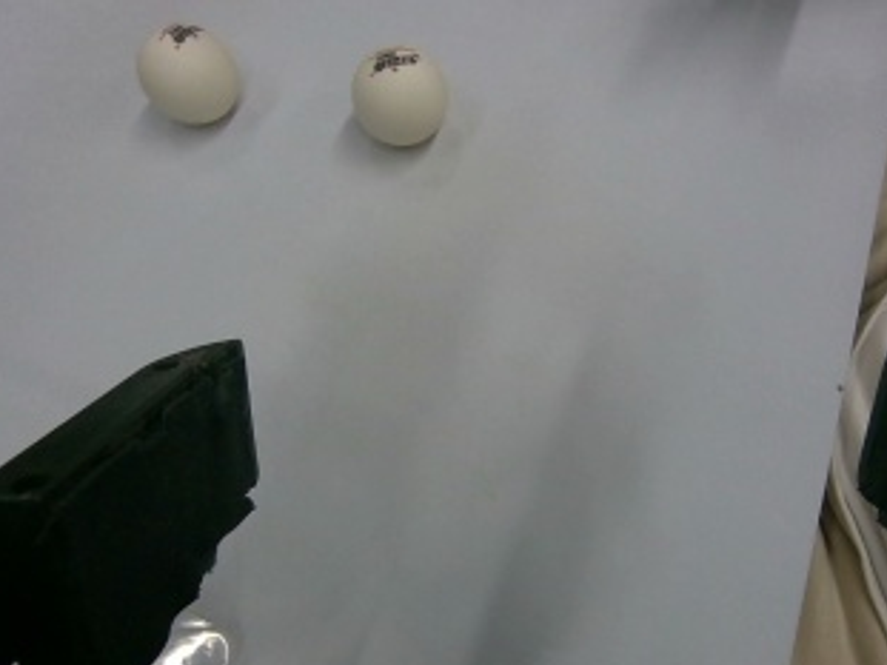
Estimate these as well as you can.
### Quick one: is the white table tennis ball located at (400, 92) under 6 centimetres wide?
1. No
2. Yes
2

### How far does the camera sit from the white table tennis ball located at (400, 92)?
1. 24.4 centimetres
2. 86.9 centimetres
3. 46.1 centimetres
1

